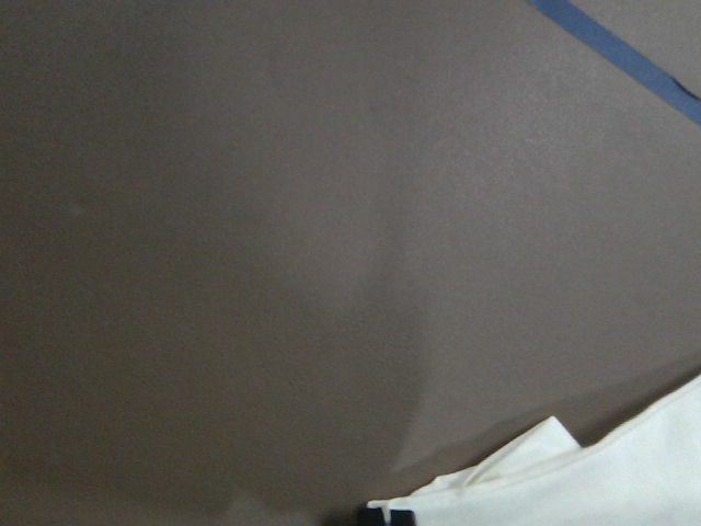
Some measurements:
Operator: Of point <62, 72> and point <404, 103>, which is a longer way from the camera?
Robot: Point <404, 103> is further.
Operator: Find the distance between point <254, 507> and the camera.
Robot: It's about 150 millimeters away.
Operator: Is point <448, 454> less than 400 millimeters from the camera? (Y/N)
Robot: Y.
Operator: What distance separates point <359, 87> from the camera?
Robot: I'd estimate 164 millimeters.
Operator: how about point <313, 510>, is it farther than 350 millimeters from the camera
(Y/N)
Robot: N.
Operator: how far away is point <80, 491> from the camera in this shot
Robot: 140 millimeters or so.
